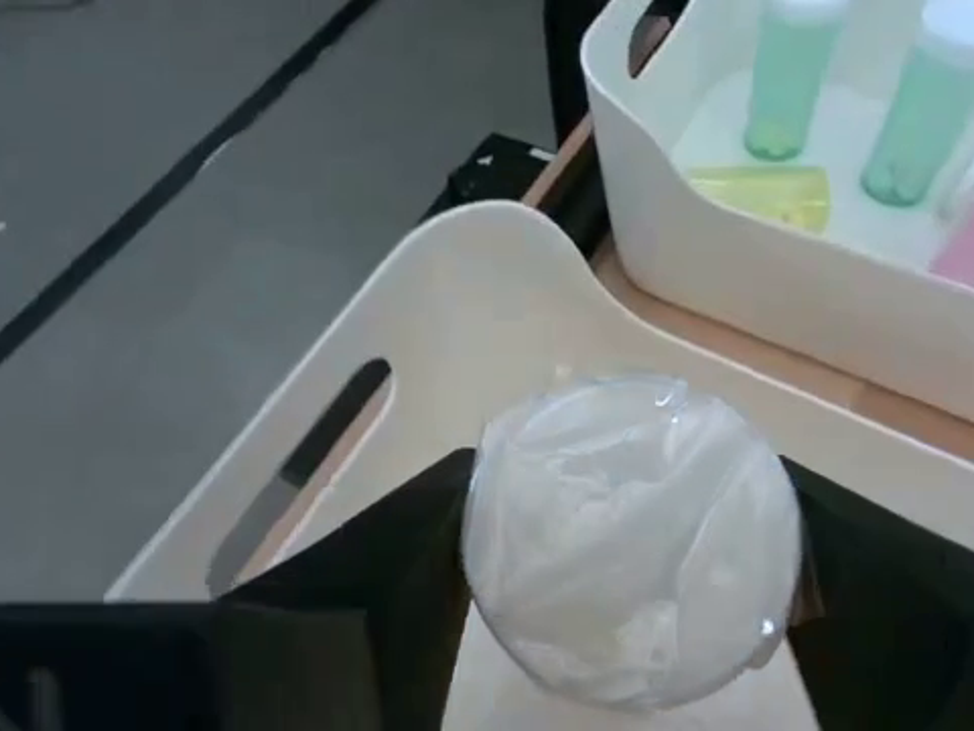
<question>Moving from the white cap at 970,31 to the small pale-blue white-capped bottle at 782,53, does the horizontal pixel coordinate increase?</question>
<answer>no</answer>
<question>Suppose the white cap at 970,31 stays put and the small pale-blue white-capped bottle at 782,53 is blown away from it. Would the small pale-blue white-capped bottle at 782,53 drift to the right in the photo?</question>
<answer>no</answer>
